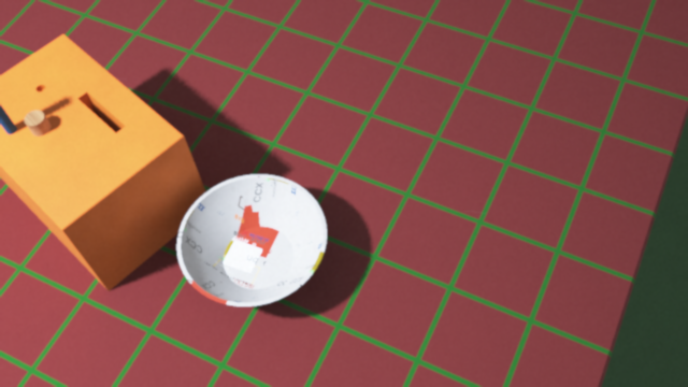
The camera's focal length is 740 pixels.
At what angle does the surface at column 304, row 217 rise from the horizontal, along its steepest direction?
52 deg

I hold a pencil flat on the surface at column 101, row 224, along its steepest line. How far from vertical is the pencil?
0 deg

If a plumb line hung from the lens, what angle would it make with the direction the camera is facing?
33 deg

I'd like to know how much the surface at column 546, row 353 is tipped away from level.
0 deg

